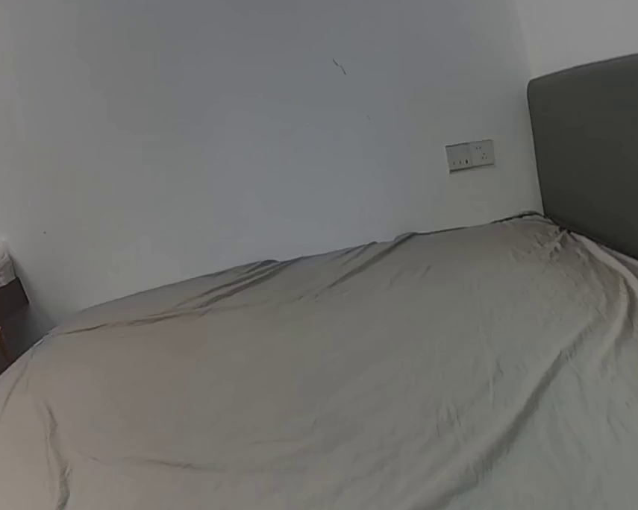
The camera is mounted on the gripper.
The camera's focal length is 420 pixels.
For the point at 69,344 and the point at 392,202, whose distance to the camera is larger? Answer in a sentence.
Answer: Given the point at 69,344 and the point at 392,202, the farther one from the lens is the point at 392,202.
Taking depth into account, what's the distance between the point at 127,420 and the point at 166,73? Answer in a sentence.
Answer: Measured point to point, the point at 127,420 and the point at 166,73 are 126 cm apart.
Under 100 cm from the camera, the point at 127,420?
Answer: Yes.
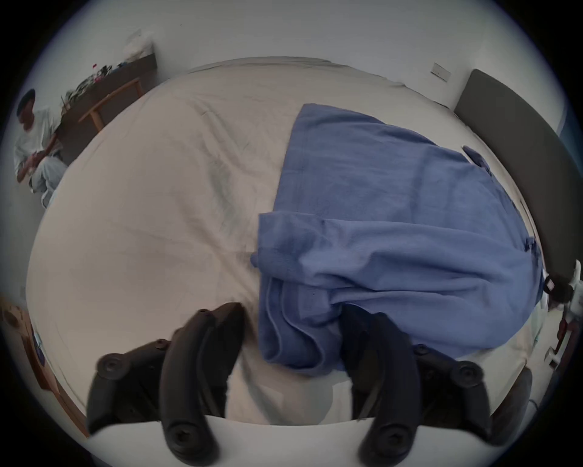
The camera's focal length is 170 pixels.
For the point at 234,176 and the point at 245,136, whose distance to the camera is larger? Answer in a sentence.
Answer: Given the point at 234,176 and the point at 245,136, the farther one from the lens is the point at 245,136.
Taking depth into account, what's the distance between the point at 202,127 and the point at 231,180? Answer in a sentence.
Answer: Measured point to point, the point at 202,127 and the point at 231,180 are 12 cm apart.
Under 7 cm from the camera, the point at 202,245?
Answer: No.
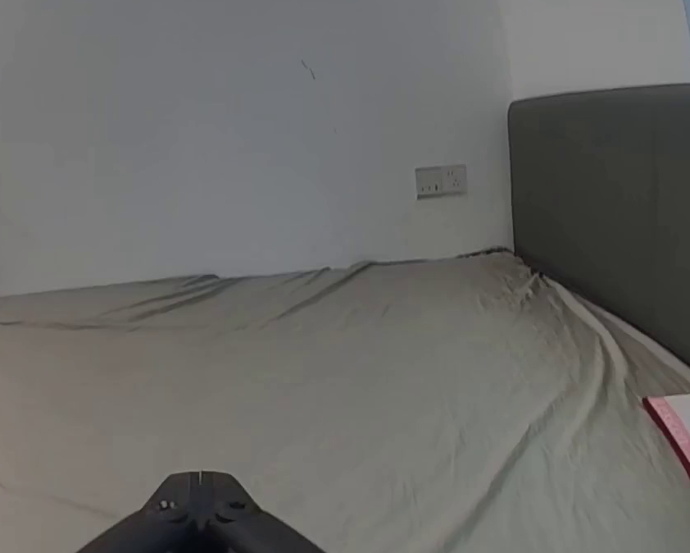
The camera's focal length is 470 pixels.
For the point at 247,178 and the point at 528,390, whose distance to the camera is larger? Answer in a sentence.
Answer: Given the point at 247,178 and the point at 528,390, the farther one from the lens is the point at 247,178.
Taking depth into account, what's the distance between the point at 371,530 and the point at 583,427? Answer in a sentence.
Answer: Measured point to point, the point at 371,530 and the point at 583,427 are 38 cm apart.
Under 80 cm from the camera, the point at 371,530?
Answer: Yes.
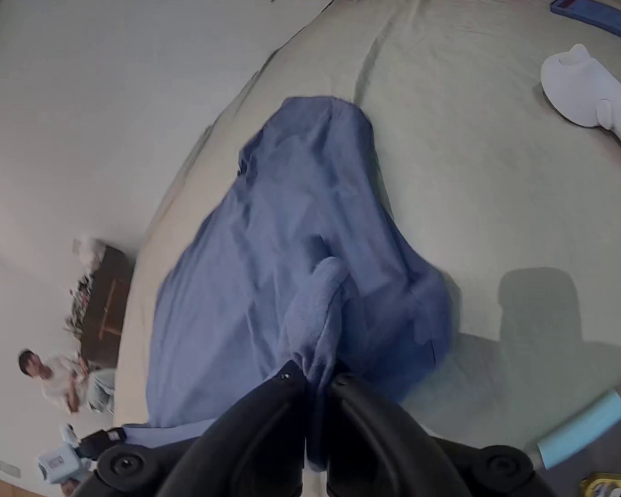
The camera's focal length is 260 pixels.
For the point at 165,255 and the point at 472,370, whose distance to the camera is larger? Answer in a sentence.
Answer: Given the point at 165,255 and the point at 472,370, the farther one from the lens is the point at 165,255.
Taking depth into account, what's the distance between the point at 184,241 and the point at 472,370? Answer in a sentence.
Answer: Measured point to point, the point at 184,241 and the point at 472,370 are 66 cm apart.
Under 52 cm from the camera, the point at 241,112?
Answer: No.
